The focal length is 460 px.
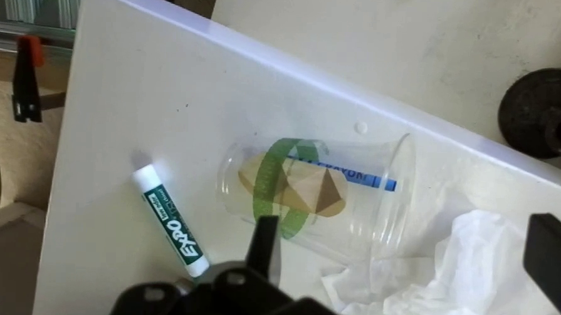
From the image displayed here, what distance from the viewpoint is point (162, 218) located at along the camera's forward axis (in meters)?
0.354

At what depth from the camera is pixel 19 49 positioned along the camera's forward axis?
0.595 meters

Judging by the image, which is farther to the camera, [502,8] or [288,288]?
[502,8]

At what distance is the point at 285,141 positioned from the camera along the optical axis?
0.289 metres

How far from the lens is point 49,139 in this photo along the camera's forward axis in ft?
5.575

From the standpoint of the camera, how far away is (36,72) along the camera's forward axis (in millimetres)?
624

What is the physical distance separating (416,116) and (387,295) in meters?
0.129

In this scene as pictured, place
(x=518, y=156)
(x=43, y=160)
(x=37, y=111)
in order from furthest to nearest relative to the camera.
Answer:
(x=43, y=160), (x=37, y=111), (x=518, y=156)

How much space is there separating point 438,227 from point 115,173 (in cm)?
25.0

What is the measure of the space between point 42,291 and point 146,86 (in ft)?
0.757

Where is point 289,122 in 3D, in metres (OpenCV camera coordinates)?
(0.006, -0.024, 0.319)

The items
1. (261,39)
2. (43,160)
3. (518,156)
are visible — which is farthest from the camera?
(43,160)

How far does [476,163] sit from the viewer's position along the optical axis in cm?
28.8

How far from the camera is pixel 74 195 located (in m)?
0.395

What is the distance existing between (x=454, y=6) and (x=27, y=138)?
1660mm

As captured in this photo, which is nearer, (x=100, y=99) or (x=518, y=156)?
(x=518, y=156)

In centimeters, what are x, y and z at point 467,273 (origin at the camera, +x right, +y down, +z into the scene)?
(12.2, 7.6, 28.9)

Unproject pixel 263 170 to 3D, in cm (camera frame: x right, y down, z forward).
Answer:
(-1.0, 0.8, 27.7)

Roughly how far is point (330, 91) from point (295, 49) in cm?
23.6

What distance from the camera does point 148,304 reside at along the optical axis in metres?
0.104

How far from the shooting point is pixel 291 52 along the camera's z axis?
52.9 centimetres

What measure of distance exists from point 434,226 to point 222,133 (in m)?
0.164

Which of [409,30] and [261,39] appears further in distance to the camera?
[261,39]
